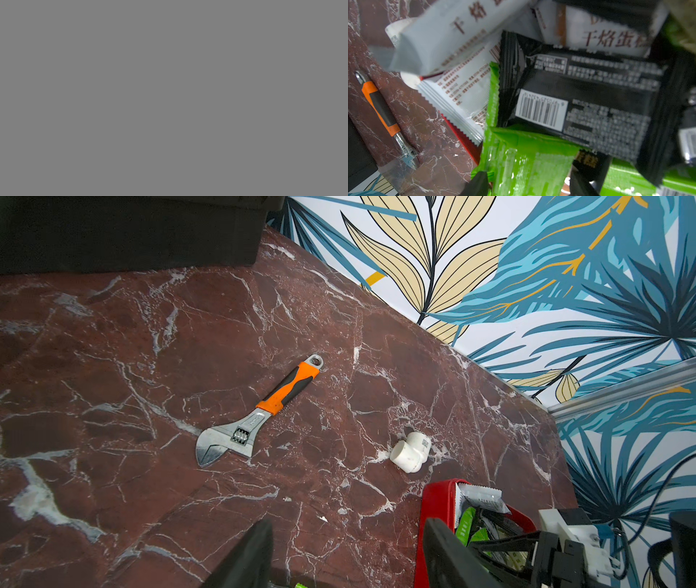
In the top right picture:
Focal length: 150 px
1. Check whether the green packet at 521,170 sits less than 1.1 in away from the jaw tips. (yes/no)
Yes.
